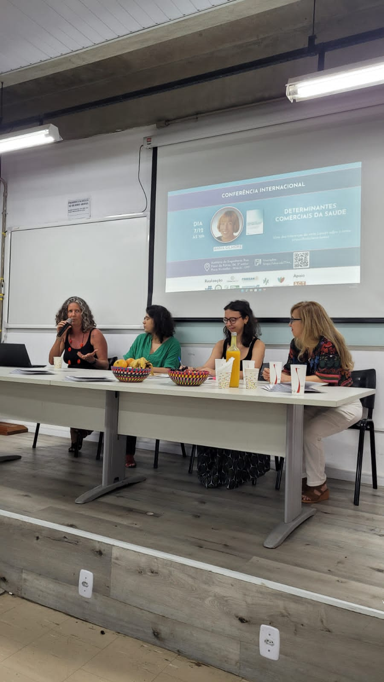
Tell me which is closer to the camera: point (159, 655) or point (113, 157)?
point (159, 655)

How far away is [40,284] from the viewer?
435cm

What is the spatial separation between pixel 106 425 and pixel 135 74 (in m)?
2.72

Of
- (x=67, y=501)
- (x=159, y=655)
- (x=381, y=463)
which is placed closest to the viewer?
(x=159, y=655)

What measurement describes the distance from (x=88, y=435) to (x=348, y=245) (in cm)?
247

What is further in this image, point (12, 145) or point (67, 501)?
point (12, 145)

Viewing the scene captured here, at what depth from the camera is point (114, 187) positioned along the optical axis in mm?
3979

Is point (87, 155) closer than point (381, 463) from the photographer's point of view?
No

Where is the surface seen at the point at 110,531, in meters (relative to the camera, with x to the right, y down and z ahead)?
(-0.33, 0.77, 1.88)

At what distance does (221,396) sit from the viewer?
173cm

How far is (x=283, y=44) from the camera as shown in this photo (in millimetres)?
3080

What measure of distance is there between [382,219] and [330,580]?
7.33 ft

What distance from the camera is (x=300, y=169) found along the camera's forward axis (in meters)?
3.23

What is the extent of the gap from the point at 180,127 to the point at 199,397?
8.27 ft

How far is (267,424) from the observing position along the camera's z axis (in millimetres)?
1898

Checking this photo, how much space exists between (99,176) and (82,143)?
0.35 m

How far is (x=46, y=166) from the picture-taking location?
4344mm

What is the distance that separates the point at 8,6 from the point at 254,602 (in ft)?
11.1

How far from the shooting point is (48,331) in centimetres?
429

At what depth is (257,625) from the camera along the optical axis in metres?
1.42

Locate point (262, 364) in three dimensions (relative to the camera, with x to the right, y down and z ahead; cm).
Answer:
(45, 15, 302)

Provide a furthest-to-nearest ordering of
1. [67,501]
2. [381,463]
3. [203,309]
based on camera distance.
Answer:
[203,309]
[381,463]
[67,501]

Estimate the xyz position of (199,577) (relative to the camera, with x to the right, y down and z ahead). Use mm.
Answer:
(23, 779, 1538)
